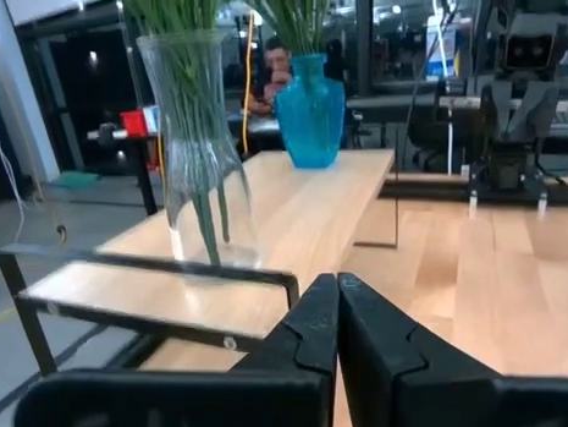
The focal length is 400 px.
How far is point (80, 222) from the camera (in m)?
3.290
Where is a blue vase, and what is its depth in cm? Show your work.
Pixel: (310, 102)
Opposite edges: (309, 55), (309, 168)
Span in the image = 168 − 55 = 113 px
Actual span ≈ 12.9 cm
Distance from the camera = focal length × actual span / span in the image = 400 × 12.9 / 113 = 45.7 cm
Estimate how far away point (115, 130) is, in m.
2.511
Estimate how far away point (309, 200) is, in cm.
39.1
